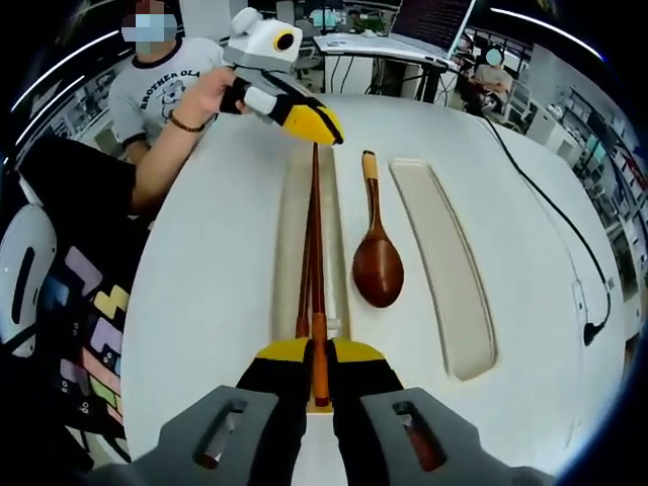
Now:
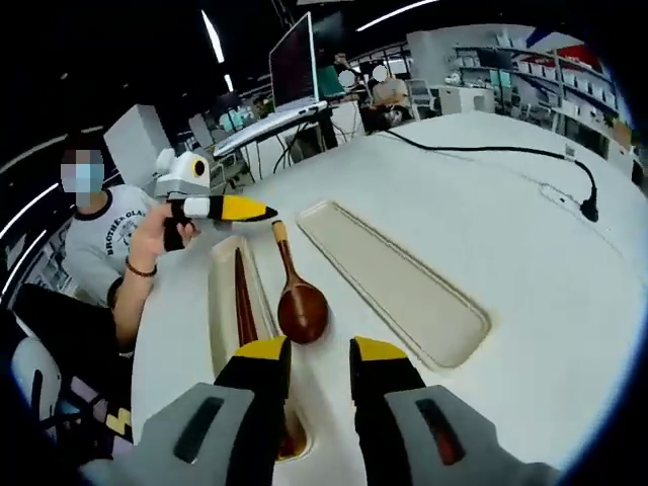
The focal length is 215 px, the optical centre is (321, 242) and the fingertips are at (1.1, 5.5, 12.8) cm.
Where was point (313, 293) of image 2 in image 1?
[394, 256]
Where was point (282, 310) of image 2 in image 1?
[362, 257]
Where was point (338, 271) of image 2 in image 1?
[418, 245]
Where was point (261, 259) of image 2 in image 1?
[344, 185]
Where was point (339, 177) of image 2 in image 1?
[438, 142]
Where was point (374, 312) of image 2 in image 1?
[433, 303]
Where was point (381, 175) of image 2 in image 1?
[475, 166]
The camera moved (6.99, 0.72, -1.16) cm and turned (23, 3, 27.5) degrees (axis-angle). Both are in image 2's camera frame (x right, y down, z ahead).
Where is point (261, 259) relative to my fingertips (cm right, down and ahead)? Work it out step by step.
Same point in image 1: (344, 185)
Lens distortion: small
Without the rotation = (344, 185) rotated by (-23, -3, -27.5) degrees = (325, 268)
Shift in x = 325 − 261 = 64 px
Pixels from centre = 325 − 321 = 4 px
Depth = (focal length × move right − pixels from centre × move ahead) ÷ shift = (215 × 6.99 − 4 × (-1.16)) ÷ 64 = (1502.85 − (-4.64)) ÷ 64 = 1507.49 ÷ 64 = 23.6 cm
Right of the camera ≈ -6.8 cm
Down from the camera ≈ 1.9 cm
From the fingertips = (right, down, depth) − fingertips = (-6.8, 1.9, 23.6) − (1.1, 5.5, 12.8) = (-7.9, -3.6, 10.8) cm
Between the fingers? no
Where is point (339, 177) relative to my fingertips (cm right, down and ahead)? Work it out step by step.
Same point in image 1: (438, 142)
Lens distortion: too large to triangulate
Depth ≈ 34.2 cm
Right of the camera ≈ 3.0 cm
Down from the camera ≈ -10.8 cm
From the fingertips = (right, down, depth) − fingertips = (3.0, -10.8, 34.2) − (1.1, 5.5, 12.8) = (1.9, -16.3, 21.4) cm
Between the fingers? no
